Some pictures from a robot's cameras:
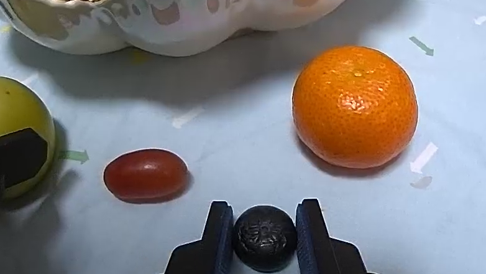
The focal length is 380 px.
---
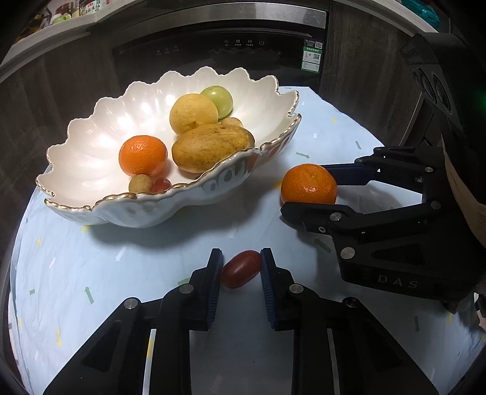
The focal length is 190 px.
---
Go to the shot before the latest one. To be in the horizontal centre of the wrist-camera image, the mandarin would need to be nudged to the left.
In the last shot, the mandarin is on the left.
